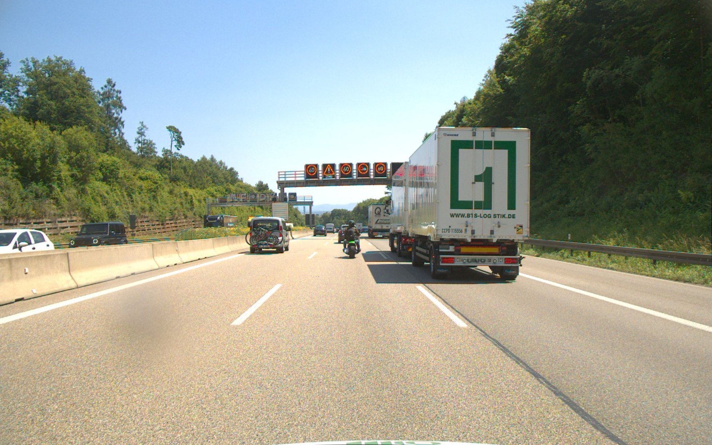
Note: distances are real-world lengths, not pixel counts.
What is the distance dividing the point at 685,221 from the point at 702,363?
19580mm

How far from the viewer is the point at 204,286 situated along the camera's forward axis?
14203 mm

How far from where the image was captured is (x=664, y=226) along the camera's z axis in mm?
24964

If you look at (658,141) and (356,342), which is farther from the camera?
(658,141)

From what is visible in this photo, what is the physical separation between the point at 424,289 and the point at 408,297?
66.2 inches

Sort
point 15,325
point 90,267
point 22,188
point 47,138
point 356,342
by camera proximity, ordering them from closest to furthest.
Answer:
1. point 356,342
2. point 15,325
3. point 90,267
4. point 22,188
5. point 47,138

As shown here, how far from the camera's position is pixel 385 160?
66.4m

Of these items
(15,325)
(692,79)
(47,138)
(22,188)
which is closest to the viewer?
(15,325)

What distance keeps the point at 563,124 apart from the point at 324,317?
156 ft

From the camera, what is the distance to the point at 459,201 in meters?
15.6

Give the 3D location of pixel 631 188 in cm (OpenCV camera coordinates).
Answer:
(1609, -173, 3574)

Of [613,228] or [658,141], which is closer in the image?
[613,228]

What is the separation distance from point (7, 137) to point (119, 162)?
2446 cm

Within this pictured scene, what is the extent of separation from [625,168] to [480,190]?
25580 mm

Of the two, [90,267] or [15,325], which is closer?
[15,325]

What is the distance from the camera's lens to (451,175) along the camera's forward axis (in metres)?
15.6

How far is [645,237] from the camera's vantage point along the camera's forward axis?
84.0 feet

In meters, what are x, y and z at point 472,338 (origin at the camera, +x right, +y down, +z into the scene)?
(1.47, 1.52, 7.96)

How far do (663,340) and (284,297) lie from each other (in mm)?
6997

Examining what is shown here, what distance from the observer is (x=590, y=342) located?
7782 millimetres

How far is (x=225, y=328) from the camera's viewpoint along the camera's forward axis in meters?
8.56

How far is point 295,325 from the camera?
29.0ft

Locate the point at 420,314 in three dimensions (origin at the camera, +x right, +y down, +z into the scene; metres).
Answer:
(0.98, 1.52, 10.00)
